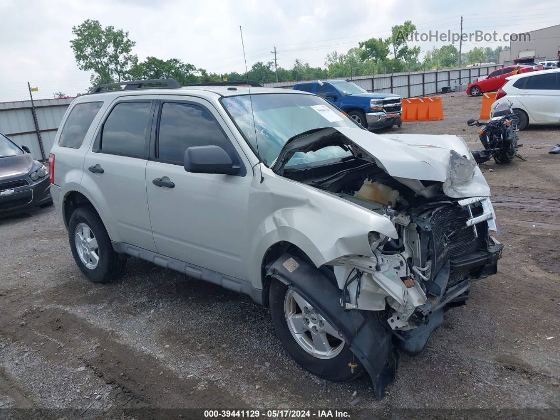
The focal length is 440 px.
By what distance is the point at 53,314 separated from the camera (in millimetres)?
4488

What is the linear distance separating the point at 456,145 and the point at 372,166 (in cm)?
98

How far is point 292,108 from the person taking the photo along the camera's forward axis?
412 centimetres

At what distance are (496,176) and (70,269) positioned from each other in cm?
789

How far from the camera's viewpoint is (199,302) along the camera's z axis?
4477 millimetres

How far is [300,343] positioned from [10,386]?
7.35ft

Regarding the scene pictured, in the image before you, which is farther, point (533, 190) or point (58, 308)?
point (533, 190)

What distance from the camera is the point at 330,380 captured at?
3.04 meters

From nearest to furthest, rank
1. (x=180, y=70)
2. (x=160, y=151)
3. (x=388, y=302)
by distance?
(x=388, y=302) → (x=160, y=151) → (x=180, y=70)

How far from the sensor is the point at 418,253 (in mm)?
2961

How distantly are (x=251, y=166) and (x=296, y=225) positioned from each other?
69 cm

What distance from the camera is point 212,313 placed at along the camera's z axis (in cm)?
423

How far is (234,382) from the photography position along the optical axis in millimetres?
3217

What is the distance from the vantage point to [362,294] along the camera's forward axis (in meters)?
2.71

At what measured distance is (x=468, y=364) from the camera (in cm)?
322

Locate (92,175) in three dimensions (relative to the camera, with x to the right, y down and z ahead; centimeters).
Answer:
(-199, -37, 467)

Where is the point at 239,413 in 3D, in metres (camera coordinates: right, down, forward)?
(-0.27, 1.35, 2.91)

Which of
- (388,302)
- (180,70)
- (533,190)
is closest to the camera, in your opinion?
(388,302)

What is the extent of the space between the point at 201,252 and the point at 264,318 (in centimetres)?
89

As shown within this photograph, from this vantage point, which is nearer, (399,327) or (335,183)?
(399,327)

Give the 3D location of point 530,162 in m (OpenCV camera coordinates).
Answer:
(5.51, -1.03, 9.65)

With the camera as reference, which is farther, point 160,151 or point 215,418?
point 160,151

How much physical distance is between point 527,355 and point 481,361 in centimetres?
36
